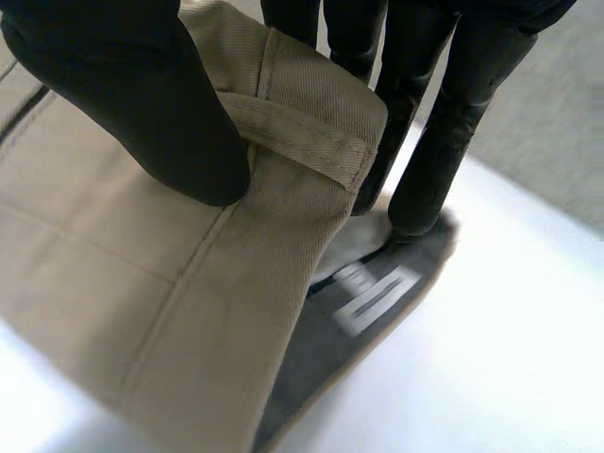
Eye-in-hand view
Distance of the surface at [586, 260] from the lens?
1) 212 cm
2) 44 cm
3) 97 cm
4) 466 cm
2) 44 cm
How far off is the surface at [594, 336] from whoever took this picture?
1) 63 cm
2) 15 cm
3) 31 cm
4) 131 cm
3) 31 cm
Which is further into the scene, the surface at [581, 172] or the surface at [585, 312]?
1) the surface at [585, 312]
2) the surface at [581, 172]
2) the surface at [581, 172]
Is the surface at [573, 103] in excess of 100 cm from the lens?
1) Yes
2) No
2) No
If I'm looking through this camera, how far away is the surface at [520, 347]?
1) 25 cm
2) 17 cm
1) 25 cm
